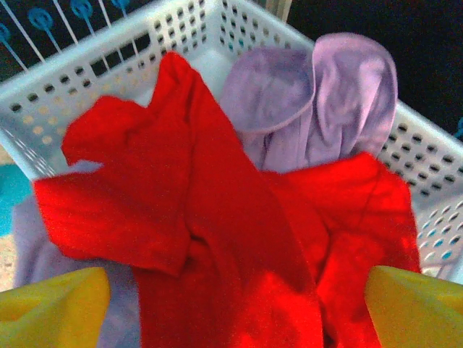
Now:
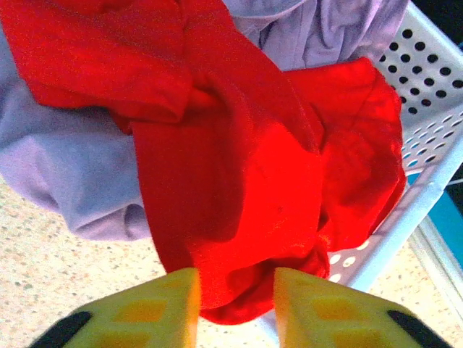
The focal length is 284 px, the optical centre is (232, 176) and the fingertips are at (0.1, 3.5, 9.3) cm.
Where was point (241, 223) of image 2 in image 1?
out of view
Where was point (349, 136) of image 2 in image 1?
[355, 240]
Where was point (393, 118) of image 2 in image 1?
[403, 207]
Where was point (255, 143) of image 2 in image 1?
[244, 302]
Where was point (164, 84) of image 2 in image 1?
[160, 245]
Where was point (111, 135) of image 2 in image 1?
[123, 284]
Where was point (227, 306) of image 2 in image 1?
out of view
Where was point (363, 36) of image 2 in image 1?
[360, 132]
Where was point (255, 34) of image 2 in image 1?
[257, 144]
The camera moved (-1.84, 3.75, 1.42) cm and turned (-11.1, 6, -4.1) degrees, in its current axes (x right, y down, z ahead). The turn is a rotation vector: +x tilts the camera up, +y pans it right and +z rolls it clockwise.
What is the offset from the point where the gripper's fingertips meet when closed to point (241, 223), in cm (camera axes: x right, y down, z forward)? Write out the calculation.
Match in image 1: out of view, so can't triangulate
Estimated depth ≈ 9.8 cm
Right of the camera = (x - centre x) · depth / focal length = (241 - 232) · 9.8 / 284 = 0.3 cm
Down from the camera = (y - centre y) · depth / focal length = (223 - 176) · 9.8 / 284 = 1.6 cm
Offset = (right, down, depth) - fingertips = (0.3, 1.6, 9.8) - (0.1, 3.5, 9.3) = (0.2, -1.9, 0.5) cm
Would closing now pinch that exact spot? maybe
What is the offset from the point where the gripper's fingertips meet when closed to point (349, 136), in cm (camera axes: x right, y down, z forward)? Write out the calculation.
Match in image 1: (355, 240)
Lens distortion: small
With the camera's turn undone = (355, 240) rotated by (11.1, -6, 4.1) degrees = (316, 190)
Parallax in y = 190 - 136 = 54 px
Pixels from centre = 190 - 176 = 14 px
Depth = (focal length · move down - pixels from centre · move ahead) / parallax = (284 · 3.75 - 14 · 1.42) / 54 = (1065 - 19.88) / 54 = 1045.12 / 54 = 19.4 cm
Right of the camera = (x - centre x) · depth / focal length = (349 - 232) · 19.4 / 284 = 8.0 cm
Down from the camera = (y - centre y) · depth / focal length = (136 - 176) · 19.4 / 284 = -2.7 cm
Offset = (right, down, depth) - fingertips = (8.0, -2.7, 19.4) - (0.1, 3.5, 9.3) = (7.9, -6.2, 10.1) cm
Would closing now pinch that exact spot? no
